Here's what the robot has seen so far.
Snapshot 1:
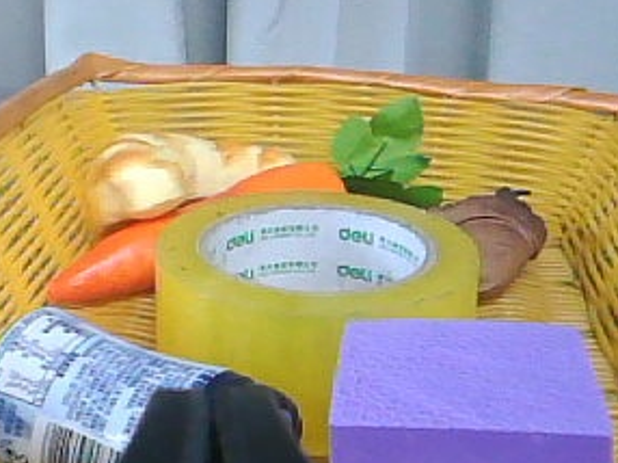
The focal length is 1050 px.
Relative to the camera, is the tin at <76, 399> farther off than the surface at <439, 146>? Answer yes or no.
No
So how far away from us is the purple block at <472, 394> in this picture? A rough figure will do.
~25 cm
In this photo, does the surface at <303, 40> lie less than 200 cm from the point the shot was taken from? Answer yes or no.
Yes
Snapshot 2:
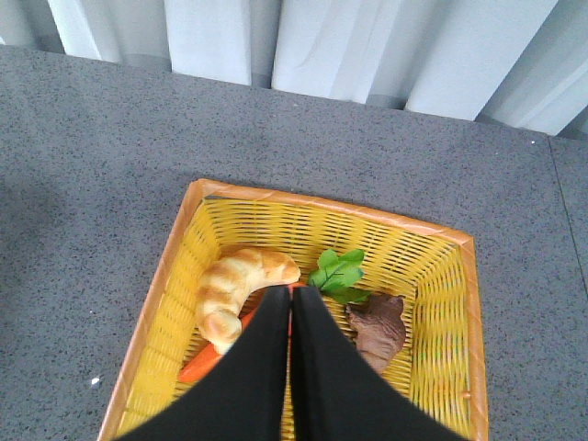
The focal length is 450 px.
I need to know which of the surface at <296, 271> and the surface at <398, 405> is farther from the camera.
The surface at <296, 271>
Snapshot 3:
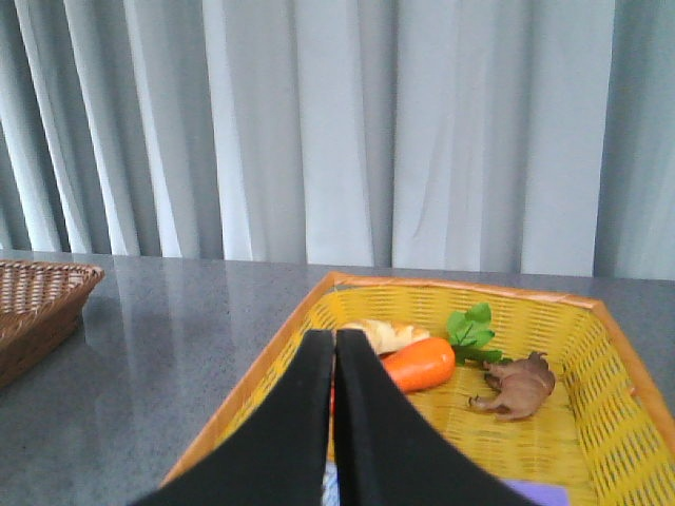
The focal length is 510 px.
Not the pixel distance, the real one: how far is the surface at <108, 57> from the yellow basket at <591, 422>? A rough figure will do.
~78 cm
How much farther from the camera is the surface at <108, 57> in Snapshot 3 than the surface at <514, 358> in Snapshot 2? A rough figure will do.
32 cm
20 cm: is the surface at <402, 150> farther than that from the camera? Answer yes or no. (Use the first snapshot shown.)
Yes
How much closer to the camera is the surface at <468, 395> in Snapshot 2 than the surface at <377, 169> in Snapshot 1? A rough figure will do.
12 cm
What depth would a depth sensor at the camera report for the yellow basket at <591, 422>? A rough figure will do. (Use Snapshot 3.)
~40 cm
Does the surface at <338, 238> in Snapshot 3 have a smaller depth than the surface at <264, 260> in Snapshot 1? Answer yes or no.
No
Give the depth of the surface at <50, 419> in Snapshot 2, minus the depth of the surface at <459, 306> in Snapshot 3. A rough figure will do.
-16 cm
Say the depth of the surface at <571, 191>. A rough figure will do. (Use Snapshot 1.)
~51 cm
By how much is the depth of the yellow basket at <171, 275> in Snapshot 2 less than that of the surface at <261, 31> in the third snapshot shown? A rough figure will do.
33 cm
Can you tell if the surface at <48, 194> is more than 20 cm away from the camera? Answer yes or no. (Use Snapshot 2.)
Yes
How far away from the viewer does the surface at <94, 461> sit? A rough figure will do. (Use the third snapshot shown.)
~41 cm
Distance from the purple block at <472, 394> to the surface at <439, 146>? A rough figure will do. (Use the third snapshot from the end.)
~29 cm
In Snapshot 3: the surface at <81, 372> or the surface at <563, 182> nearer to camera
The surface at <81, 372>
